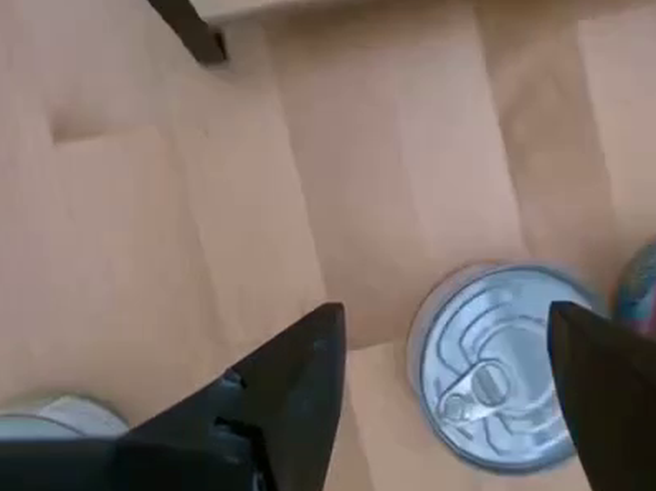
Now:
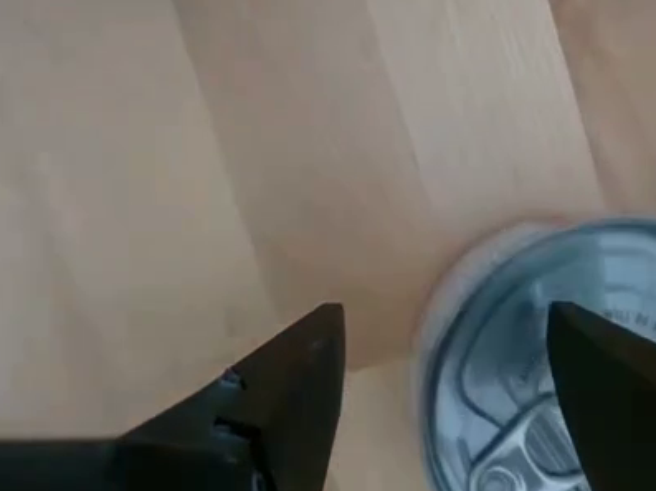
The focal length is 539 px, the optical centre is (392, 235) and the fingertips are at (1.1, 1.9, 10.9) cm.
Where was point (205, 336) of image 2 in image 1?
[285, 313]
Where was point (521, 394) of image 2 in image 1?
[471, 358]
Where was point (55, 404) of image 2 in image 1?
[188, 347]
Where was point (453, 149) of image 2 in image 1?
[441, 218]
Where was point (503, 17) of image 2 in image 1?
[475, 143]
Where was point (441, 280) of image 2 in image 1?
[429, 294]
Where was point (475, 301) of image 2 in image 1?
[448, 306]
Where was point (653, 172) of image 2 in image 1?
[556, 238]
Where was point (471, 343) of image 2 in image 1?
[445, 328]
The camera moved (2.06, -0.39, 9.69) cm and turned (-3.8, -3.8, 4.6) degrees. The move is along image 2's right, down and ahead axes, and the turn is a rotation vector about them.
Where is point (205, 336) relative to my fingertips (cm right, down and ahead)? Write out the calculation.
Match in image 1: (285, 313)
Lens distortion: small
Without the rotation = (285, 313) rotated by (3.8, 3.8, -4.6) degrees = (327, 283)
Disparity in x = 327 − 205 = 122 px
Pixels from centre = 327 − 392 = -65 px
Depth = (focal length × move right − pixels from centre × move ahead) / disparity = (539 × 2.06 − (-65) × 9.69) / 122 = (1110.34 − (-629.85)) / 122 = 1740.19 / 122 = 14.3 cm
Right of the camera = (x − centre x) × depth / focal length = (205 − 392) × 14.3 / 539 = -5.0 cm
Down from the camera = (y − centre y) × depth / focal length = (336 − 235) × 14.3 / 539 = 2.7 cm
From the fingertips = (right, down, depth) − fingertips = (-5.0, 2.7, 14.3) − (1.1, 1.9, 10.9) = (-6.1, 0.8, 3.4) cm
Between the fingers? no
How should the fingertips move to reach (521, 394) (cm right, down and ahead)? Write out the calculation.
Match in image 1: (471, 358)
Lens distortion: small
Without the rotation = (471, 358) rotated by (3.8, 3.8, -4.6) degrees = (515, 314)
Disparity in y = 314 − 394 = -80 px
Pixels from centre = 314 − 235 = 79 px
Depth = (focal length × move down − pixels from centre × move ahead) / disparity = (539 × (-0.39) − 79 × 9.69) / (-80) = (-210.21 − 765.51) / (-80) = -975.72 / (-80) = 12.2 cm
Right of the camera = (x − centre x) × depth / focal length = (521 − 392) × 12.2 / 539 = 2.9 cm
Down from the camera = (y − centre y) × depth / focal length = (394 − 235) × 12.2 / 539 = 3.6 cm
From the fingertips = (right, down, depth) − fingertips = (2.9, 3.6, 12.2) − (1.1, 1.9, 10.9) = (1.8, 1.7, 1.3) cm
Between the fingers? no
